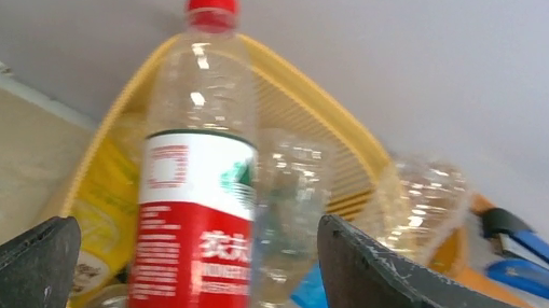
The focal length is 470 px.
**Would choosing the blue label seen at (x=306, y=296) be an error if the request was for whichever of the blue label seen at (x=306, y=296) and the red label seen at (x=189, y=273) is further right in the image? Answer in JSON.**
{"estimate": "no"}

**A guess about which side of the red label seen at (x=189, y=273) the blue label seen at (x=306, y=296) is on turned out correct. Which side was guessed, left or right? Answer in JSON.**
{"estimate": "right"}

